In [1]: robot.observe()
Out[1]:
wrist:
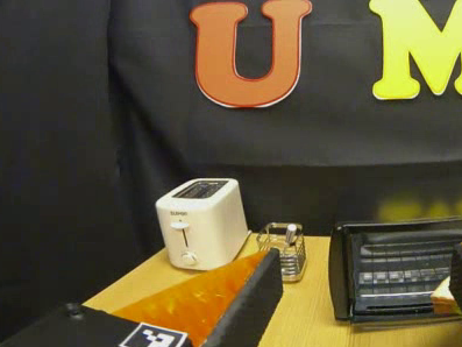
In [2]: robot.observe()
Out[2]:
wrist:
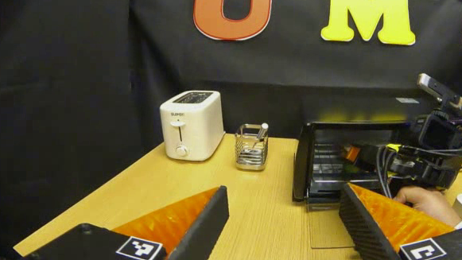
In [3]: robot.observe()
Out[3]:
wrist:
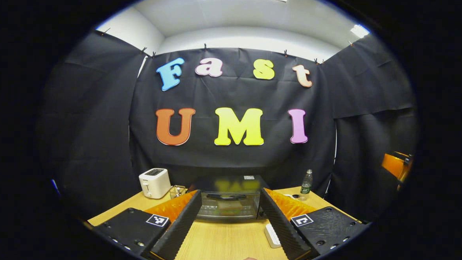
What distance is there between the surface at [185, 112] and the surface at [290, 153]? about 79.6 cm
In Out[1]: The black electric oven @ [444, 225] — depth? about 36.6 cm
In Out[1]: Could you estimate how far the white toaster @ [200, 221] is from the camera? about 62.6 cm
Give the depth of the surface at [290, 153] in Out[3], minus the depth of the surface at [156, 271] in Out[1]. 14.0 cm
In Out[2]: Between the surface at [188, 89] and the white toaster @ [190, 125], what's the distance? about 30.1 cm
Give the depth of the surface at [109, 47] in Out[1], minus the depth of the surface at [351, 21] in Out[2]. 26.9 cm
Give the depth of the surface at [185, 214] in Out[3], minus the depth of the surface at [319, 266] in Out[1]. -56.4 cm
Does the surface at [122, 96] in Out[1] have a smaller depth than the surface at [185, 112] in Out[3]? no
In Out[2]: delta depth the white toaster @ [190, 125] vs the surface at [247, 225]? about 17.6 cm
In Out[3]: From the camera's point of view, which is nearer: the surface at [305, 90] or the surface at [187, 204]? the surface at [187, 204]
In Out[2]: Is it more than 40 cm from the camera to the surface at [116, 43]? yes
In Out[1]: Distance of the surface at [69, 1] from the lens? about 75.6 cm
